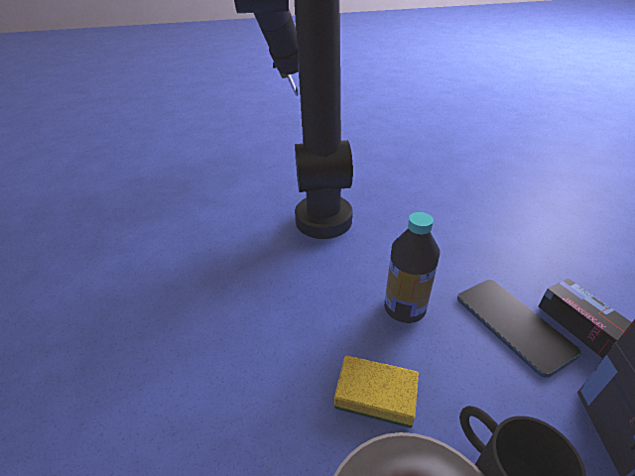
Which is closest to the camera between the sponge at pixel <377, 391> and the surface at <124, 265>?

sponge at pixel <377, 391>

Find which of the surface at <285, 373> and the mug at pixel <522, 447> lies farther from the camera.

surface at <285, 373>

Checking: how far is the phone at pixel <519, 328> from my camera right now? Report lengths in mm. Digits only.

536

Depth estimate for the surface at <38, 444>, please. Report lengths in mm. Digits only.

437

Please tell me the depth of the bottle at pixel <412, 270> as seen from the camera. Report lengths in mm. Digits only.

492

